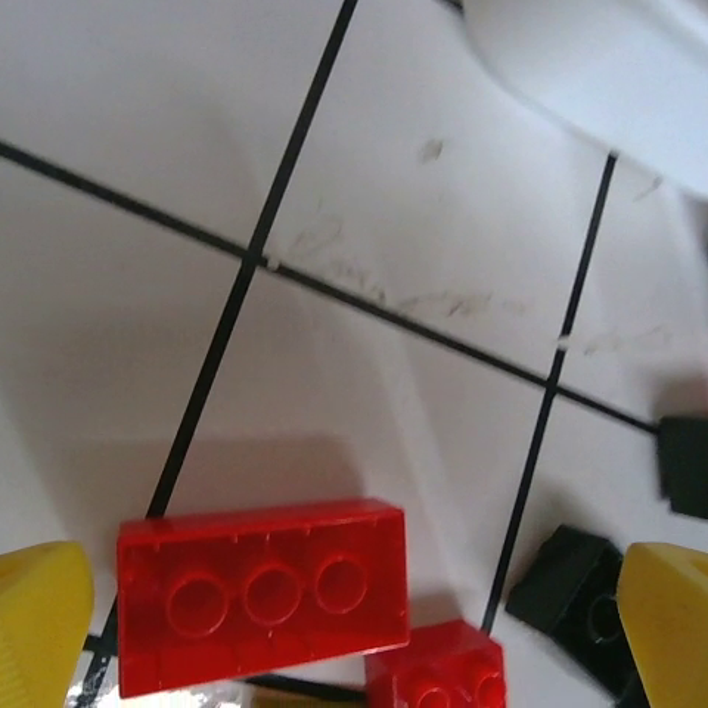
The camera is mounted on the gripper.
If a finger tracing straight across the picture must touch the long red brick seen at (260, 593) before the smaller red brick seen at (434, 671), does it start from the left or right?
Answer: left
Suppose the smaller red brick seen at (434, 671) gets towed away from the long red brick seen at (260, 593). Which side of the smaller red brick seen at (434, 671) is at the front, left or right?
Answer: right
